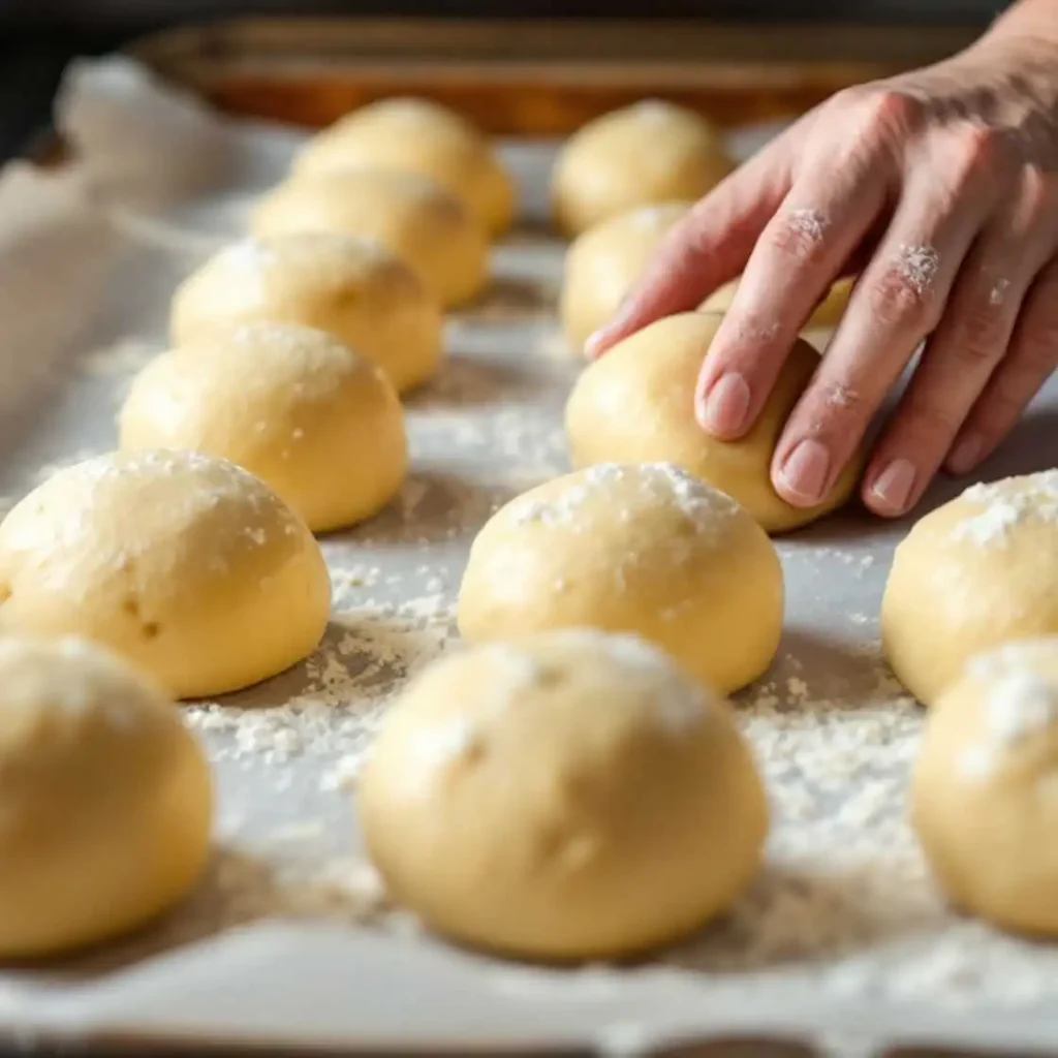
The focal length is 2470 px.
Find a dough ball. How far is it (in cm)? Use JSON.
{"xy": [564, 798], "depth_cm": 38.2}
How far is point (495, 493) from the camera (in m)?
0.54
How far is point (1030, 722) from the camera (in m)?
0.39
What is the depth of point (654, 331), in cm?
53.1
